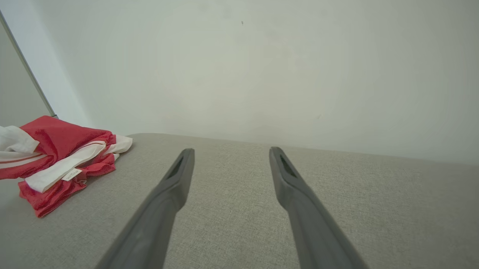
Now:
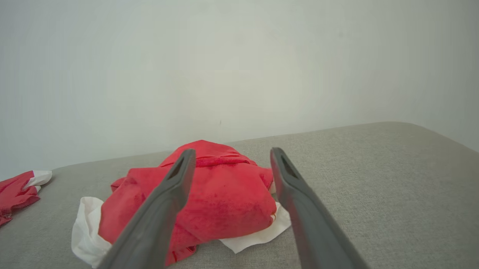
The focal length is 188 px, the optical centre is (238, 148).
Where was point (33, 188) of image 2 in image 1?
[111, 156]
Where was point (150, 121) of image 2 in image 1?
[234, 100]
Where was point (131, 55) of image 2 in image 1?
[230, 17]
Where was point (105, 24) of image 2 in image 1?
out of view
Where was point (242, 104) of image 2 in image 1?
[361, 97]
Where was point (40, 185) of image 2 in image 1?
[119, 153]
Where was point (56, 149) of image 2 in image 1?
[142, 113]
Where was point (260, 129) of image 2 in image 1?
[376, 136]
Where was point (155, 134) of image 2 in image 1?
[236, 116]
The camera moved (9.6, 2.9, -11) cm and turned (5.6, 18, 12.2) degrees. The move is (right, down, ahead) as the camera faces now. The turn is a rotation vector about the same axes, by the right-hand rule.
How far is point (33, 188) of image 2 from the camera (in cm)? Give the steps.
Match in image 1: (111, 156)
Lens distortion: too large to triangulate
Estimated depth ≈ 39.9 cm
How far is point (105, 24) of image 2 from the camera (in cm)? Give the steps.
Match in image 1: out of view, so can't triangulate
Estimated depth ≈ 53.5 cm
